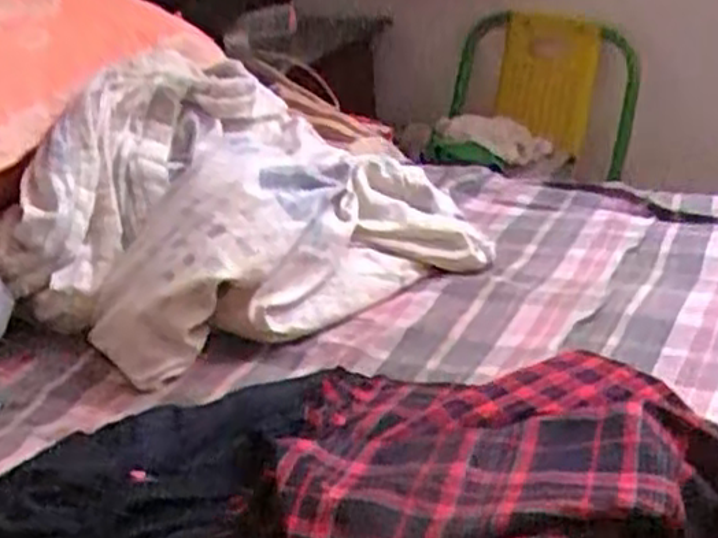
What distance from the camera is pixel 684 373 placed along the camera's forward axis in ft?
2.520

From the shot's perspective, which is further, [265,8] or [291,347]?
[265,8]

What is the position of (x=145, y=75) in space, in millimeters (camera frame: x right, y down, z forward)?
(-222, -201, 982)

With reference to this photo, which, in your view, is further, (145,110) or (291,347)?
(145,110)

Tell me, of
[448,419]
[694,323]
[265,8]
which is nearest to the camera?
[448,419]

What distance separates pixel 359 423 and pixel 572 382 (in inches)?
6.26

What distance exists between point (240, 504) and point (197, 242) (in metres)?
0.268

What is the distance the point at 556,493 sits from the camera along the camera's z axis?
1.872 ft

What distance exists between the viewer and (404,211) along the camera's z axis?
93.3 centimetres

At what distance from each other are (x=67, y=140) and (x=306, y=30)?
0.846m

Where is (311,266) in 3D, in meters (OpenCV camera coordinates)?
(-0.043, -0.003, 0.865)

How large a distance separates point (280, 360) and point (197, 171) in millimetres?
194

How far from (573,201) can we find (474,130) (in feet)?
1.071

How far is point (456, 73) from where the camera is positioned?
158.7cm

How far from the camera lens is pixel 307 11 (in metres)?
1.598

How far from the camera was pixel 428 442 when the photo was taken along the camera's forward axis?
0.645 m

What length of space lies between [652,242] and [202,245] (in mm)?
497

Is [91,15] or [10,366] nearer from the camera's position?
[10,366]

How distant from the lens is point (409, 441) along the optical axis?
65.4 centimetres

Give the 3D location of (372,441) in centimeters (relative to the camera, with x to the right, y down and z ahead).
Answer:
(0.9, 12.1, 66.3)

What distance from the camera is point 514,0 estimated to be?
1336mm

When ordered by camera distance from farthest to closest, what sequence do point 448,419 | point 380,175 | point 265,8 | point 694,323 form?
point 265,8, point 380,175, point 694,323, point 448,419

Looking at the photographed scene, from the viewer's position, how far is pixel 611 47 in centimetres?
127.5
